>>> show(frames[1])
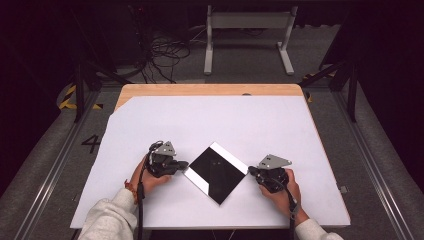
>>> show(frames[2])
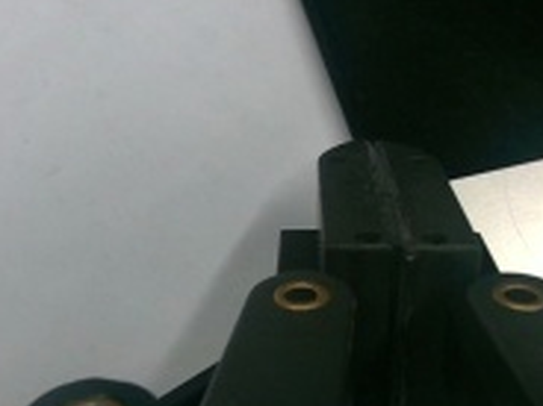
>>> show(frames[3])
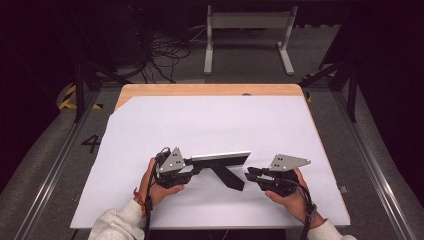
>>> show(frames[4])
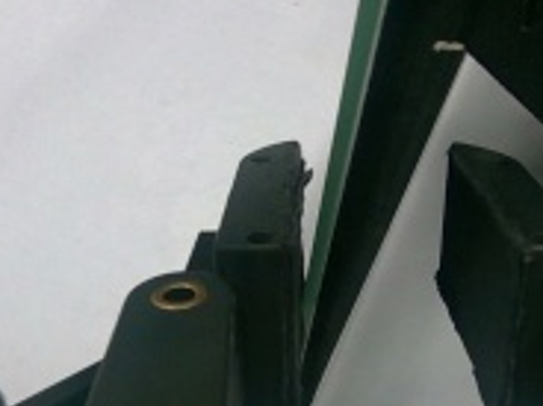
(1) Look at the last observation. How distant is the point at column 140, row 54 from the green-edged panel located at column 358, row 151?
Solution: 17.0 centimetres
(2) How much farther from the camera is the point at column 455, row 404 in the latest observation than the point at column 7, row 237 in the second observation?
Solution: 4.3 centimetres
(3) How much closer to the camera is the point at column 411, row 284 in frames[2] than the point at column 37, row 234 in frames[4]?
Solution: 13.2 centimetres
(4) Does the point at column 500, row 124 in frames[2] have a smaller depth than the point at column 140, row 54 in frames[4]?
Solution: yes
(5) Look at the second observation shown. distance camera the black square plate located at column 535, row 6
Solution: 13.0 centimetres
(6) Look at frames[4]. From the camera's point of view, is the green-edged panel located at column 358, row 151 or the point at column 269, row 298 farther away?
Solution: the green-edged panel located at column 358, row 151
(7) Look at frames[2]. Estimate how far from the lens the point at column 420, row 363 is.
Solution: 7.9 centimetres
